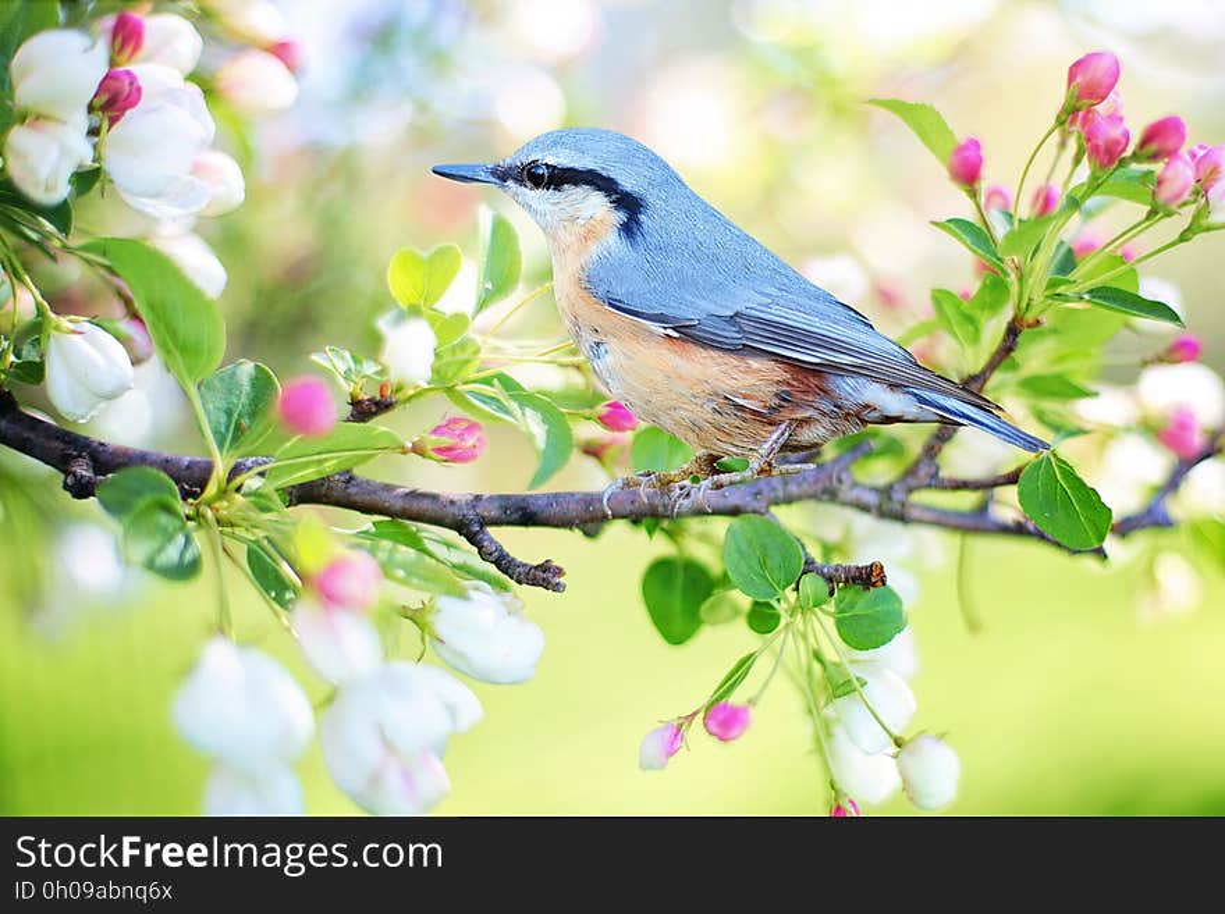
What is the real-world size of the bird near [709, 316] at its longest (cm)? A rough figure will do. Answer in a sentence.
I make the bird near [709, 316] about 14 centimetres.
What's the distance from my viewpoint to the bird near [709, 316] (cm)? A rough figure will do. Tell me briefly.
Close to 41 centimetres.
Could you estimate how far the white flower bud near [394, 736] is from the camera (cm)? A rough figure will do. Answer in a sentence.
The depth is 31 centimetres.
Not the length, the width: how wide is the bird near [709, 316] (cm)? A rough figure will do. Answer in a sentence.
I'd say 6 centimetres.
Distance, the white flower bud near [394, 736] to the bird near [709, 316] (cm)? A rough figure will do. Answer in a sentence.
I get 14 centimetres.
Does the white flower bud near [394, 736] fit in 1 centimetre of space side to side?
no
